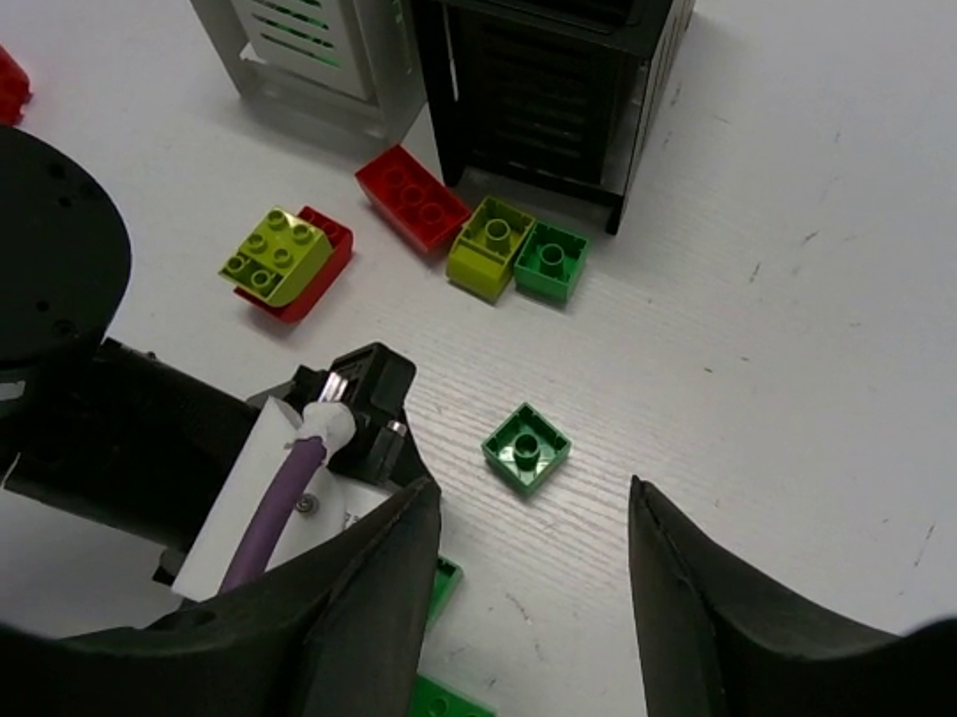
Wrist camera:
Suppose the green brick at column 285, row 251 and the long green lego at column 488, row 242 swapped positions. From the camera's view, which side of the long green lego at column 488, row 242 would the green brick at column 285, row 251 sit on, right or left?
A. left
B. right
B. right
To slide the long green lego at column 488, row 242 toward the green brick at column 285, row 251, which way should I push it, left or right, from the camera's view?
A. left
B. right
A. left
